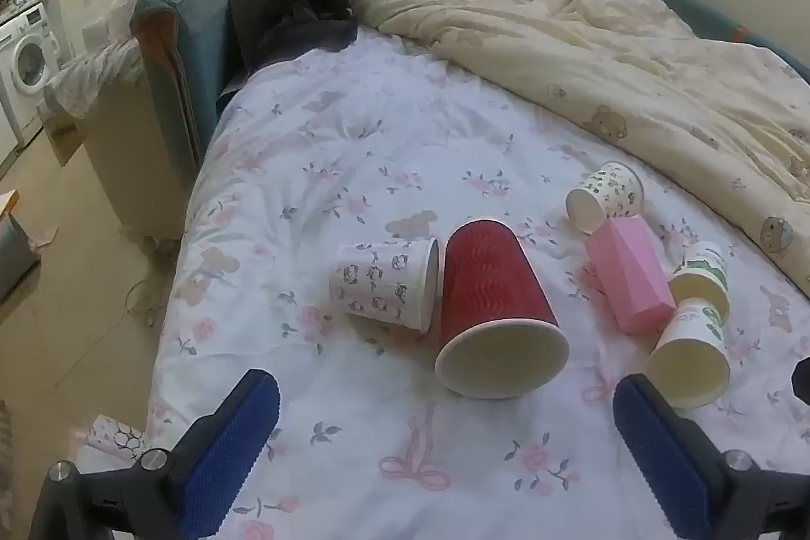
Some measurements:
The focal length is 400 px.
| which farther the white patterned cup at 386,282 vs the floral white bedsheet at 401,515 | the white patterned cup |
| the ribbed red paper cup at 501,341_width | 7.4 centimetres |
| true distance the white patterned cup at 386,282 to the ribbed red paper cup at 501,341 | 8.7 centimetres |
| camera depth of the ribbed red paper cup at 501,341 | 23.1 centimetres |
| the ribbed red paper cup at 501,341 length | 12.5 centimetres |
